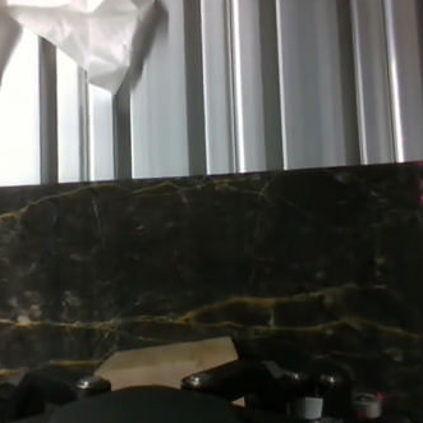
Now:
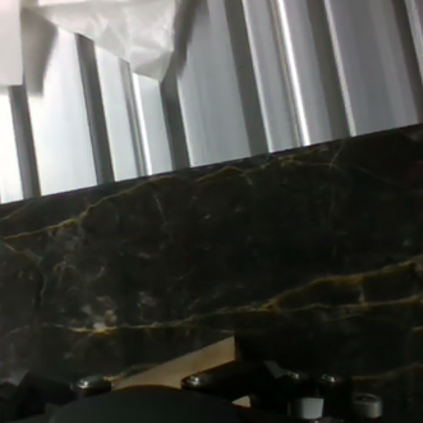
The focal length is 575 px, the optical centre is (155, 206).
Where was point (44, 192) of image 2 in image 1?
out of view
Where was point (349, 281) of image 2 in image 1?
[262, 304]
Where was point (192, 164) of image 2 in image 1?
[133, 175]
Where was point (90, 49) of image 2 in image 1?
[51, 51]
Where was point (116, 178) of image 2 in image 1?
[60, 179]
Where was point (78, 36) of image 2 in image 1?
[41, 39]
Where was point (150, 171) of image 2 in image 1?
[92, 177]
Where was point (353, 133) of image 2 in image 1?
[285, 167]
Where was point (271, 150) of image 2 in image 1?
[209, 172]
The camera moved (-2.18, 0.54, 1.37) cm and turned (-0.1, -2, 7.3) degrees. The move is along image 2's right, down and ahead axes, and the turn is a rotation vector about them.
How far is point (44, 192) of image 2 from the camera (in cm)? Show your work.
Match in image 1: out of view, so can't triangulate
Depth ≈ 30.0 cm
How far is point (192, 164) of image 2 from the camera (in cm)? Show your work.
Match in image 1: (133, 175)
Lens distortion: small
Without the rotation = (133, 175) rotated by (0.1, 2, -7.3) degrees = (149, 176)
Disparity in x = 149 − 192 = -43 px
Pixels from centre = 149 − 155 = -6 px
Depth = (focal length × move right − pixels from centre × move ahead) / disparity = (575 × (-2.18) − (-6) × 1.37) / (-43) = (-1253.5 − (-8.22)) / (-43) = -1245.28 / (-43) = 29.0 cm
